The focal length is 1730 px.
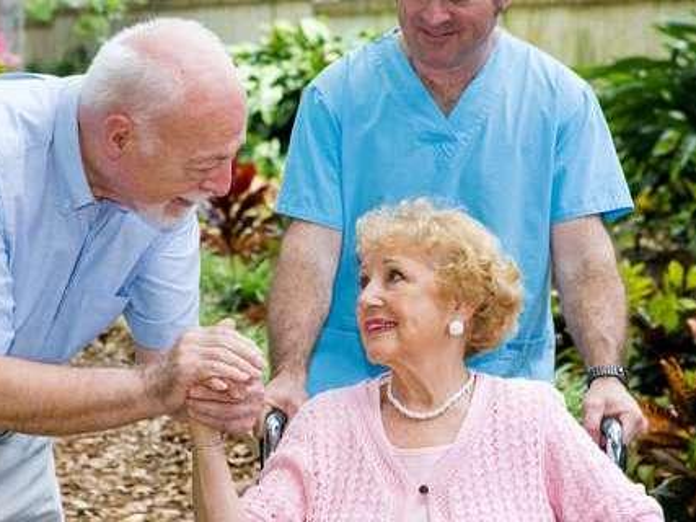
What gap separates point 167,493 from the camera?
5685mm

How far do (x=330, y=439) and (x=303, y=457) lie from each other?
62 millimetres

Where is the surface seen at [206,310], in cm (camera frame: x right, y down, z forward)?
(-61, 21, 735)

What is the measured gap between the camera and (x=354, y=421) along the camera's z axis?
10.6 ft

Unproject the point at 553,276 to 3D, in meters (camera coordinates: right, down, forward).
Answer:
(0.45, 0.03, 3.81)

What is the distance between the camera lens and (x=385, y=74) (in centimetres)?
371

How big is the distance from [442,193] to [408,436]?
62 cm

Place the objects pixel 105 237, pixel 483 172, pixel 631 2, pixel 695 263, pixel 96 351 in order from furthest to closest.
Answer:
pixel 631 2, pixel 695 263, pixel 96 351, pixel 483 172, pixel 105 237

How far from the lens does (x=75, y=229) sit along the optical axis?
111 inches

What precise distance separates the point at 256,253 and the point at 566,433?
525cm

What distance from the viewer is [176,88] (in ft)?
8.56

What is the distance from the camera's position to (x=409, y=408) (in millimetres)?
3241

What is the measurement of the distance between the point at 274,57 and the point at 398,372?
944 cm

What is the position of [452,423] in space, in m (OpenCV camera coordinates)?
(0.19, 0.30, 3.23)

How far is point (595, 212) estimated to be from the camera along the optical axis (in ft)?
12.1

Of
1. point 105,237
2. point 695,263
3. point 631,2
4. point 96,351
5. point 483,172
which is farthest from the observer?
point 631,2

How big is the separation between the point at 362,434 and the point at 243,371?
26.4 inches

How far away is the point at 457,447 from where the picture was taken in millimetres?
3181

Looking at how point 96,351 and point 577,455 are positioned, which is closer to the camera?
point 577,455

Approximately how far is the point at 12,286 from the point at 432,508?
0.89 m

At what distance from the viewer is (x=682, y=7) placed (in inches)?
448

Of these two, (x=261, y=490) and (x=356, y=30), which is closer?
(x=261, y=490)

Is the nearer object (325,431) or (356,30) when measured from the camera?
(325,431)
